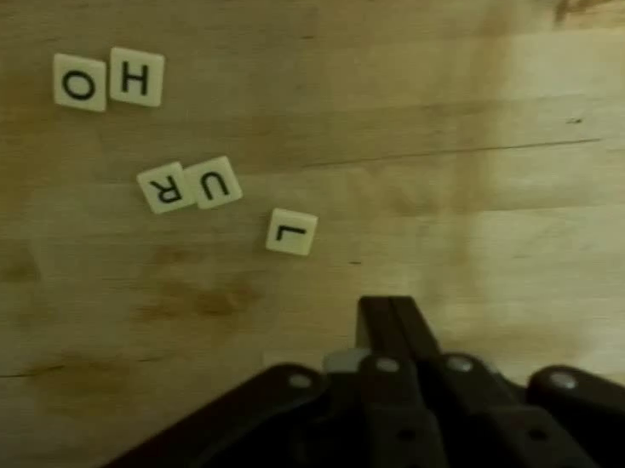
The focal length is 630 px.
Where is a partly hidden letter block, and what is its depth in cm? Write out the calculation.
Location: (165, 186)
Opposite edges: (159, 166), (173, 209)
Size in the image = sqrt((173 - 159)^2 + (209 - 166)^2) = 45 px
Actual size ≈ 1.8 cm
Depth = focal length * actual size / size in the image = 630 * 1.8 / 45 = 25.2 cm
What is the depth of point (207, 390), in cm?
31.8
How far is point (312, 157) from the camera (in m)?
0.247
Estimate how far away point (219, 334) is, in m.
0.298
